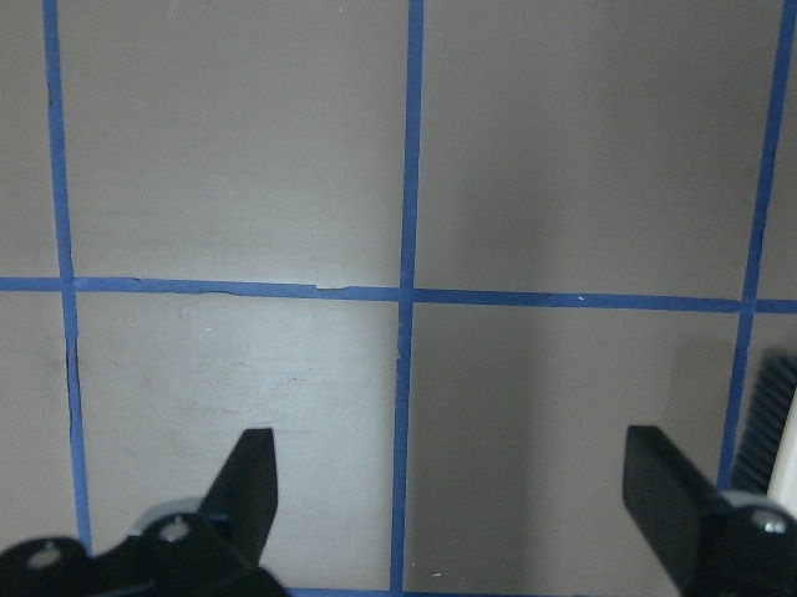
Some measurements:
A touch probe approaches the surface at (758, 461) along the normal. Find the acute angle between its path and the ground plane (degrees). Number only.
52
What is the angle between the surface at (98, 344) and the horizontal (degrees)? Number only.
0
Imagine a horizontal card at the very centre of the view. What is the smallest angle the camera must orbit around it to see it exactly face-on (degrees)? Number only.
10
